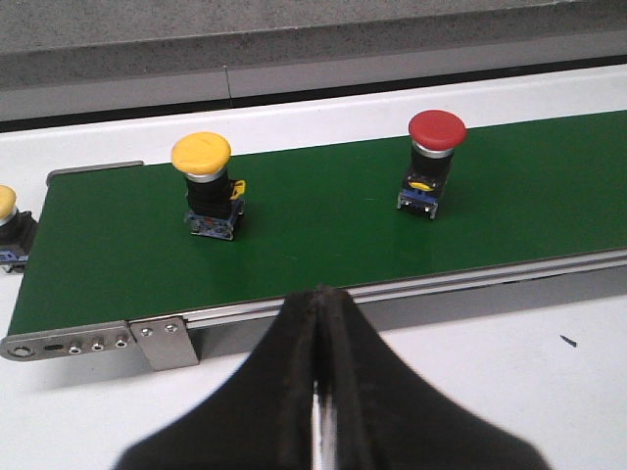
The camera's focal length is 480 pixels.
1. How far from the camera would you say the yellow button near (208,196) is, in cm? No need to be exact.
Approximately 32 centimetres.
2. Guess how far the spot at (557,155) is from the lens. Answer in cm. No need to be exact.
Approximately 41 centimetres.
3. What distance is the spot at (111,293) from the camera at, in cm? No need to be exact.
Approximately 32 centimetres.
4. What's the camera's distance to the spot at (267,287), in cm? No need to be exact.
Approximately 33 centimetres.
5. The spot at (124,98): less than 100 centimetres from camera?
Yes.
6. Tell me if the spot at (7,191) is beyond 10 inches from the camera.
Yes.
